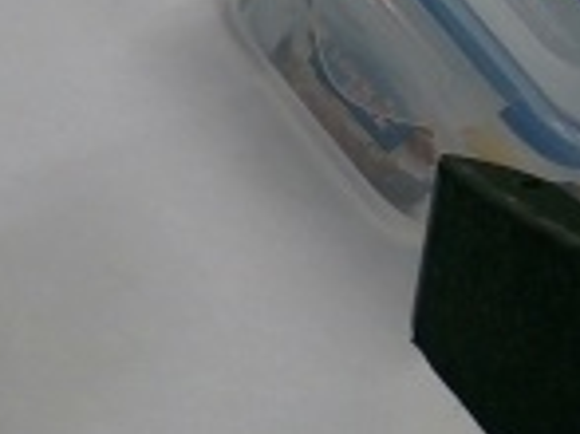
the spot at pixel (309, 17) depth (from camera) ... 198 mm
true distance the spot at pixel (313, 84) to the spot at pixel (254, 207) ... 34 mm
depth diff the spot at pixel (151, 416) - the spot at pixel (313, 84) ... -54 mm
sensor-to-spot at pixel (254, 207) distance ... 192 mm
